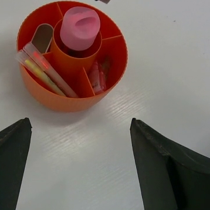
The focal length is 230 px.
the tub at (64, 101) left or right of hand ... left
forward gap from the jaw tips along the approach axis to the tub at (64, 101) ... 10.6 centimeters
